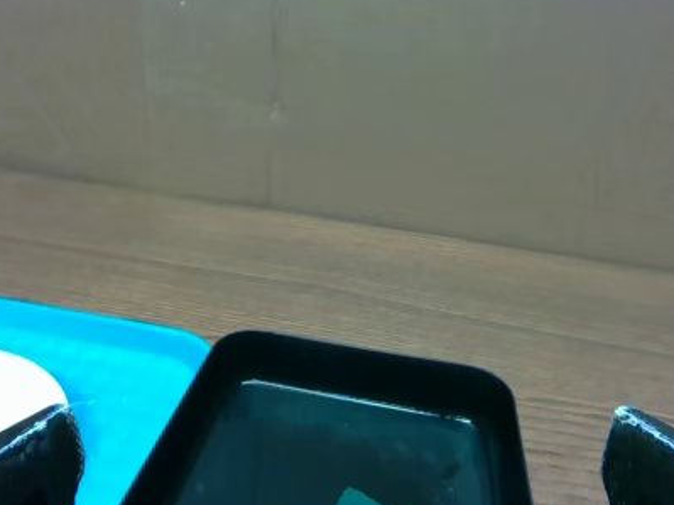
Query: Measure the sideways offset of the turquoise tray at (120,363) from the jaws. Round it. Spell it out.
Result: left by fifteen centimetres
Query: Along the gripper's pointing direction, how far is the fingertip plane from the turquoise tray at (120,363)? Round it. Spell it out.
Result: twenty-four centimetres
